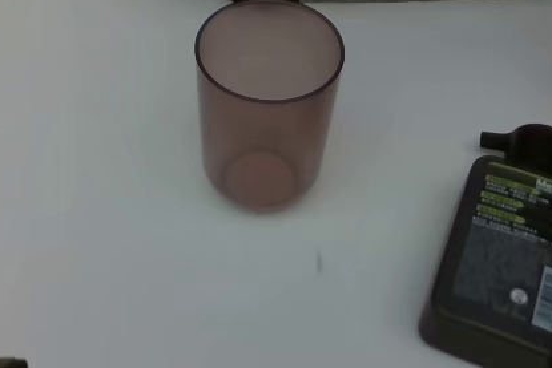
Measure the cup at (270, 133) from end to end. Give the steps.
Physical size ≈ 10.9 cm
Endpoints: (270, 0), (270, 210)
Size in pixels = 210 - 0 = 210 px
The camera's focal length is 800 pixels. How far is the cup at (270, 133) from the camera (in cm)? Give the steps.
Depth = focal length × physical size / size in pixels = 800 × 10.9 / 210 = 41.5 cm
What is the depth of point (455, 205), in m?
0.448
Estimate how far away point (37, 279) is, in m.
0.408
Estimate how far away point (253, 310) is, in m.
0.404
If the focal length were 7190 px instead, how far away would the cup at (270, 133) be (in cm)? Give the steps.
Depth = focal length × physical size / size in pixels = 7190 × 10.9 / 210 = 373.2 cm
